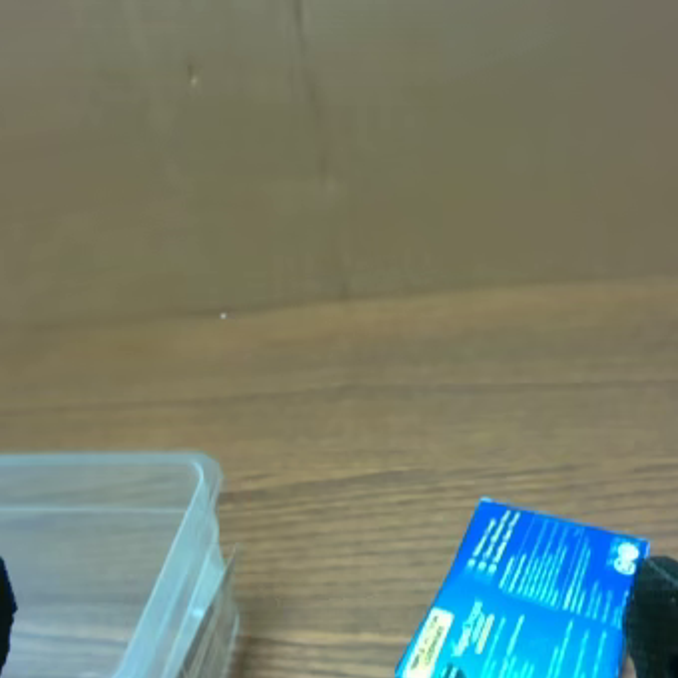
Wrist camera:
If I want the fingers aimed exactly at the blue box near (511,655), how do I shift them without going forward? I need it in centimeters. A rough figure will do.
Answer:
Right: 8 cm and down: 15 cm
